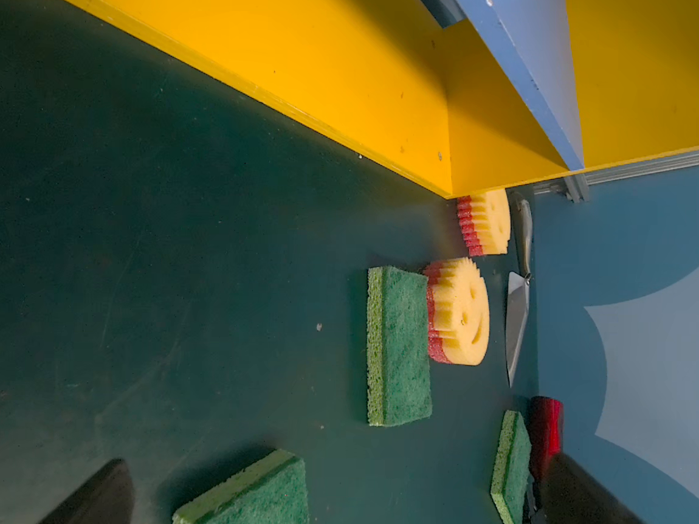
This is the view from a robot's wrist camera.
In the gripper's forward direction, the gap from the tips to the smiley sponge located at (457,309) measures 25.2 centimetres.
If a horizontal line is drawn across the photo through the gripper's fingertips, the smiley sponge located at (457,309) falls above it.
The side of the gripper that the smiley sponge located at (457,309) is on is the right.
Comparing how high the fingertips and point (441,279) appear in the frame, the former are lower.
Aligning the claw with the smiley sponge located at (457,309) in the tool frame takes 11.7 centimetres right and 13.6 centimetres down.
